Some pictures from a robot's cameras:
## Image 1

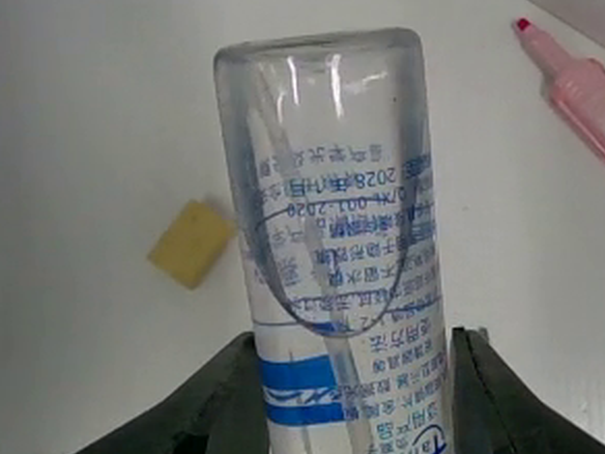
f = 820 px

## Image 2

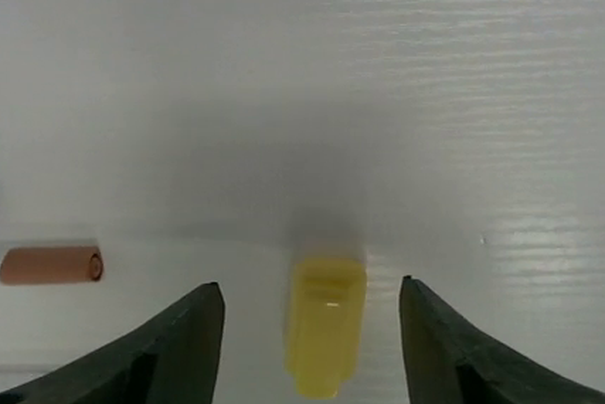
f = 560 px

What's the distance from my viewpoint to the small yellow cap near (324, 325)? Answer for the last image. 17.5 centimeters
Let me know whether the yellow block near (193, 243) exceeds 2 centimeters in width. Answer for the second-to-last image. yes
